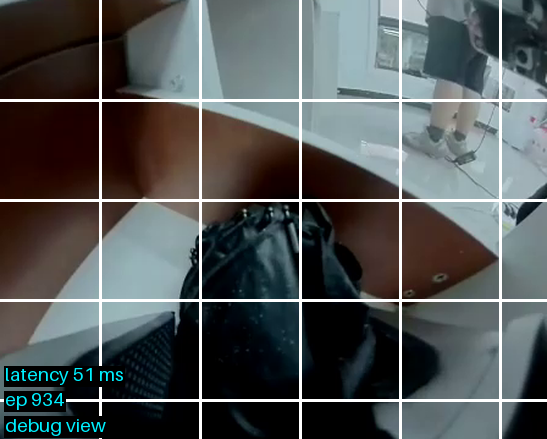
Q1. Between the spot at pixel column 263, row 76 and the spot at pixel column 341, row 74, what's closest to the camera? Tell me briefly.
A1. The spot at pixel column 263, row 76 is in front.

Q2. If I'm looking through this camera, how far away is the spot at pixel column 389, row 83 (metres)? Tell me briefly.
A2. About 1.89 m.

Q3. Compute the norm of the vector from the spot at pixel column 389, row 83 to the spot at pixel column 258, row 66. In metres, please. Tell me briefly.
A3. It comes to 2.47 m.

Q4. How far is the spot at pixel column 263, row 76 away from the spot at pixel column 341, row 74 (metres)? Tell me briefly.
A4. That's roughly 2.29 m.

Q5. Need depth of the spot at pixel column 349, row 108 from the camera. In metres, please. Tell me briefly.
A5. I'd estimate 1.58 m.

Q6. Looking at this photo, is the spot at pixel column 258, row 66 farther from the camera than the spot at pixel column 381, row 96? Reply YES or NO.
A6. NO.

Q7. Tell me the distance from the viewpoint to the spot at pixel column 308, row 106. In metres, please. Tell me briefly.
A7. Its depth is about 0.52 m.

